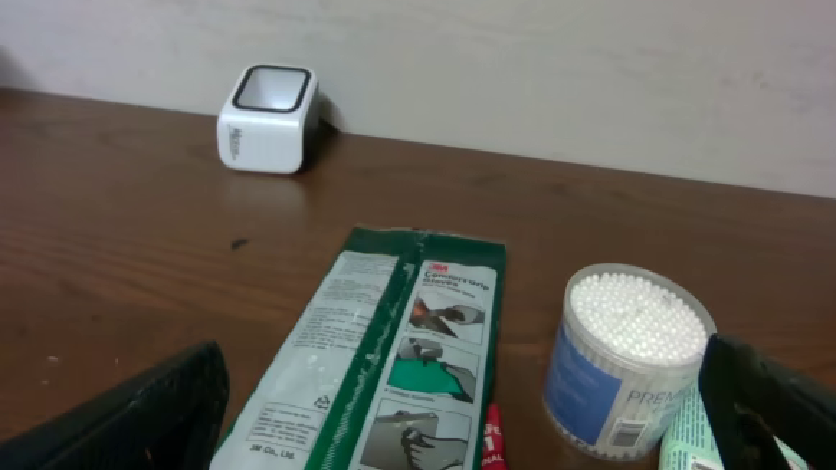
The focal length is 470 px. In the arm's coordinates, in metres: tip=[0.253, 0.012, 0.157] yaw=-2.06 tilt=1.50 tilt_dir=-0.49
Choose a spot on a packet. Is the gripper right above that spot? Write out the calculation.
Packet: at (383, 367)
Where the gripper would land: below the picture
Error right in the picture ≈ -0.033 m
Error up in the picture ≈ 0.132 m
Picture right, in the arm's axes = (cos(yaw), sin(yaw)) = (cos(-2.06), sin(-2.06)) = (-0.470, -0.883)
Picture up, in the arm's axes = (-sin(yaw), cos(yaw)) = (0.883, -0.470)
Move = error right × picture right + error up × picture up = -0.033 × (-0.470, -0.883) + 0.132 × (0.883, -0.470) = (0.132, -0.033) m
Goal = tip + move = (0.253, 0.012) + (0.132, -0.033) = (0.385, -0.021) m
Distance to move = √(0.132² + (-0.033)²) = 0.136 m
Lined up (within 0.02 m)? 0.136 ≥ 0.02, so no
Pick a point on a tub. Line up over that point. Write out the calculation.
Tub: at (628, 358)
Where the gripper would land: below the picture
Error right in the picture ≈ 0.091 m
Error up in the picture ≈ 0.099 m
Picture right, in the arm's axes = (cos(yaw), sin(yaw)) = (cos(-2.06), sin(-2.06)) = (-0.470, -0.883)
Picture up, in the arm's axes = (-sin(yaw), cos(yaw)) = (0.883, -0.470)
Move = error right × picture right + error up × picture up = 0.091 × (-0.470, -0.883) + 0.099 × (0.883, -0.470) = (0.045, -0.127) m
Goal = tip + move = (0.253, 0.012) + (0.045, -0.127) = (0.298, -0.115) m
Distance to move = √(0.045² + (-0.127)²) = 0.135 m
Already lined up (within 0.02 m)? 0.135 ≥ 0.02, so no
